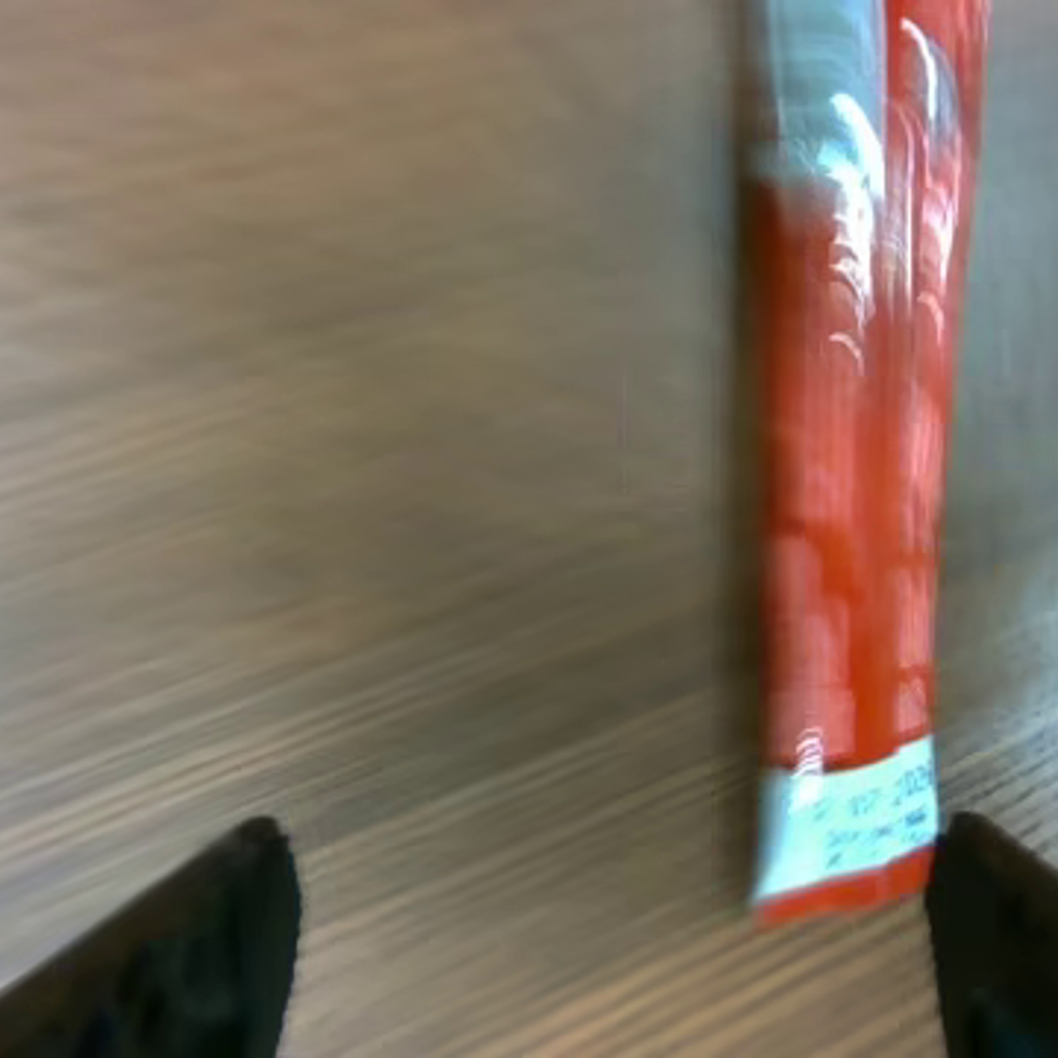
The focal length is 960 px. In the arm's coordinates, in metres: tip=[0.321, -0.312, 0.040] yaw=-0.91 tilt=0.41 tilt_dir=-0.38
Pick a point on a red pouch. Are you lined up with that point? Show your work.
Red pouch: pixel (862, 177)
Where the gripper would land: (501, 689)
Error right in the image: about 0.046 m
Error up in the image: about 0.071 m
Image right, in the arm's axes = (cos(yaw), sin(yaw)) = (cos(-0.91), sin(-0.91)) = (0.614, -0.790)
Image up, in the arm's axes = (-sin(yaw), cos(yaw)) = (0.790, 0.614)
Move = error right * image right + error up * image up = 0.046 * (0.614, -0.790) + 0.071 * (0.790, 0.614) = (0.084, 0.007) m
New position = tip + move = (0.321, -0.312) + (0.084, 0.007) = (0.405, -0.305) m
Distance to move = sqrt(0.084^2 + 0.007^2) = 0.084 m
Lined up (within 0.02 m)? 0.084 >= 0.02, so no
